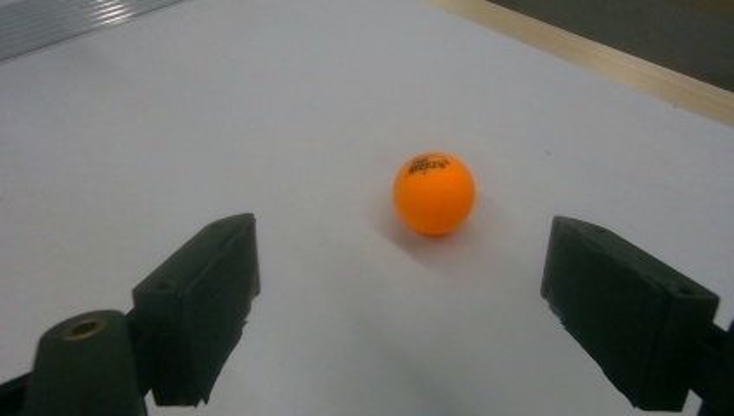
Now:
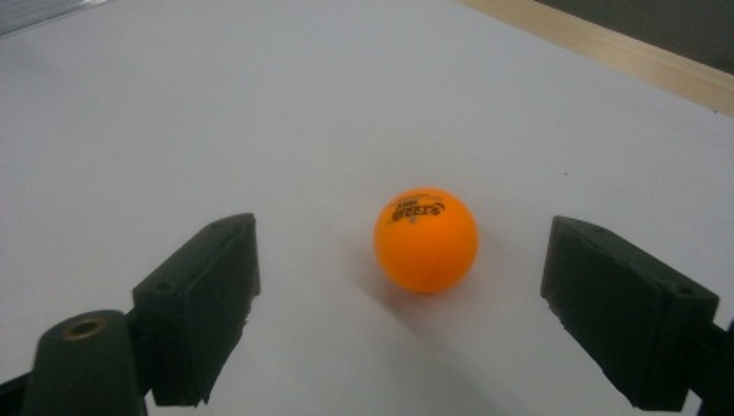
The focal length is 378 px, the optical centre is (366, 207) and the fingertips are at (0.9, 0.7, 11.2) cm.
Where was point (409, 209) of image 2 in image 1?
[422, 165]
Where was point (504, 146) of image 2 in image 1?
[498, 131]
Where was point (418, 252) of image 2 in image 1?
[428, 197]
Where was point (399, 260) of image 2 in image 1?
[413, 205]
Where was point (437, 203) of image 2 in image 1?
[443, 160]
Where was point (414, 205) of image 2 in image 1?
[425, 162]
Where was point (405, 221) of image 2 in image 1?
[419, 173]
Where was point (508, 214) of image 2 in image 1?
[500, 183]
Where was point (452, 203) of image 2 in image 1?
[455, 162]
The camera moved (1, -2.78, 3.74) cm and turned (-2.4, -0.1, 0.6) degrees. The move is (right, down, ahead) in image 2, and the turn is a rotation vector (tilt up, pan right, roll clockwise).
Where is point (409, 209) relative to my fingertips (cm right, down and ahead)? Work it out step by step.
In image 1: (422, 165)
Lens distortion: small
Corrected for the turn = (422, 165) rotated by (2.4, 0.1, -0.6) degrees = (422, 148)
Shift in y = 148 - 209 = -61 px
Pixels from centre = 148 - 207 = -59 px
Depth = (focal length * move down - pixels from centre * move ahead) / shift = (378 * (-2.78) - (-59) * 3.74) / (-61) = (-1050.84 - (-220.66)) / (-61) = -830.18 / (-61) = 13.6 cm
Right of the camera = (x - centre x) * depth / focal length = (409 - 366) * 13.6 / 378 = 1.5 cm
Down from the camera = (y - centre y) * depth / focal length = (209 - 207) * 13.6 / 378 = 0.1 cm
Offset = (right, down, depth) - fingertips = (1.5, 0.1, 13.6) - (0.9, 0.7, 11.2) = (0.6, -0.6, 2.4) cm
Would the fingertips close on that exact spot? no
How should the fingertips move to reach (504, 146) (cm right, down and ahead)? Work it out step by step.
In image 1: (498, 131)
Lens distortion: small
Corrected for the turn = (498, 131) rotated by (2.4, 0.1, -0.6) degrees = (499, 113)
Shift in y = 113 - 146 = -33 px
Pixels from centre = 113 - 207 = -94 px
Depth = (focal length * move down - pixels from centre * move ahead) / shift = (378 * (-2.78) - (-94) * 3.74) / (-33) = (-1050.84 - (-351.56)) / (-33) = -699.28 / (-33) = 21.2 cm
Right of the camera = (x - centre x) * depth / focal length = (504 - 366) * 21.2 / 378 = 7.7 cm
Down from the camera = (y - centre y) * depth / focal length = (146 - 207) * 21.2 / 378 = -3.4 cm
Offset = (right, down, depth) - fingertips = (7.7, -3.4, 21.2) - (0.9, 0.7, 11.2) = (6.8, -4.1, 10.0) cm
Would the fingertips close on that exact spot? no
